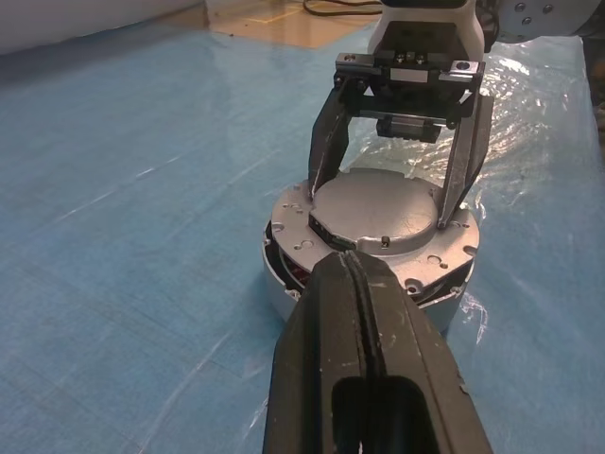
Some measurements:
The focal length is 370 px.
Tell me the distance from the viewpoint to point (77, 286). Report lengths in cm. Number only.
20.1
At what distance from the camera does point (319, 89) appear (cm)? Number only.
43.0
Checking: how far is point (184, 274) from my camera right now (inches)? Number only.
8.1
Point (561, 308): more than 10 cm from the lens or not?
Yes
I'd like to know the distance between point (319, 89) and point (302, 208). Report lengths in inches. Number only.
11.6
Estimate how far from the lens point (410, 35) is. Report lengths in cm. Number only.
19.4
